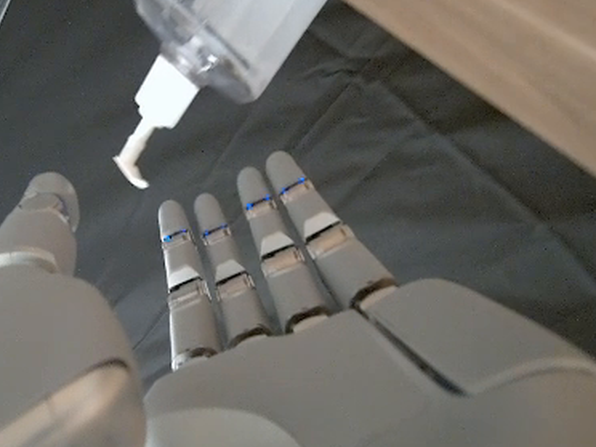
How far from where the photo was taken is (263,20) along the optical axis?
8.12 inches

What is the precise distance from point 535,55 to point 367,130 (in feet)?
0.695

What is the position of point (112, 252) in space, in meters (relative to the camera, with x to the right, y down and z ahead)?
(-0.394, 0.055, 0.691)

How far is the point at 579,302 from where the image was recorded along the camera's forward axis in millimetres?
537

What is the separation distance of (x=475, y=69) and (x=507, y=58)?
2.29 inches

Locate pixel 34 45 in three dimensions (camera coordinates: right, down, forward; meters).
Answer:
(-0.591, -0.372, 0.718)

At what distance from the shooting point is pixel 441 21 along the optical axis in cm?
44.8

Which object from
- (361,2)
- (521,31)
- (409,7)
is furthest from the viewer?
(361,2)

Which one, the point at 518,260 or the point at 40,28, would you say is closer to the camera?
the point at 518,260

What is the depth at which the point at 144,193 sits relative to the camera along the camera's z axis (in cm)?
66.4

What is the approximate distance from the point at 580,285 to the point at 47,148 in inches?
37.54

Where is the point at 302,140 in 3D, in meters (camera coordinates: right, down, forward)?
(-0.001, -0.120, 0.595)

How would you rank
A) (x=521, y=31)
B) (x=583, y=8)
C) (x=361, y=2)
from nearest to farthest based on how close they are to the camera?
(x=583, y=8)
(x=521, y=31)
(x=361, y=2)

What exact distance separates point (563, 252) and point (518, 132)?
14.9 centimetres

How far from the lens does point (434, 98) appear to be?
1.822 ft

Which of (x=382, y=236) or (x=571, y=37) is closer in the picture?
(x=571, y=37)

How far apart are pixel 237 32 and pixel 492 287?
0.488 meters

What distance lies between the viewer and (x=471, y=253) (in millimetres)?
558

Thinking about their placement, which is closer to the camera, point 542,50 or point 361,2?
point 542,50

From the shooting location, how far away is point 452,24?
44.1 centimetres

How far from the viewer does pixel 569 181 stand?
53.2 cm

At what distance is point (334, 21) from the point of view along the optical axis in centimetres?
57.7

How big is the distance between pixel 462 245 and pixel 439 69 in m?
0.221
